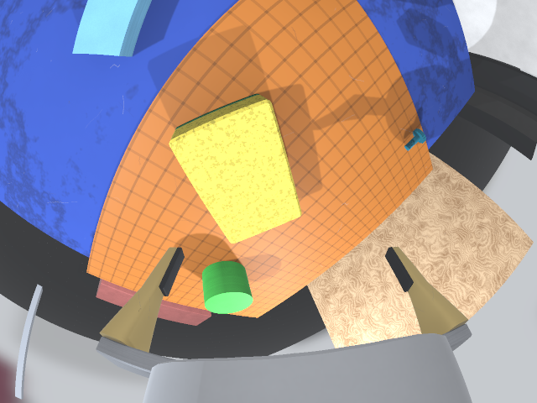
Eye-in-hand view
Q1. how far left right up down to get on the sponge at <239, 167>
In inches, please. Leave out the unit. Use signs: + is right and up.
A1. [-1.2, +0.6]

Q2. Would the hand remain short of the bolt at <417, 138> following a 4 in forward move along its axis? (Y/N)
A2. Y.

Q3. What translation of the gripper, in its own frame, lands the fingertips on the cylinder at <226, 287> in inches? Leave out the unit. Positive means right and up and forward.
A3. [-2.3, -5.0, +3.1]

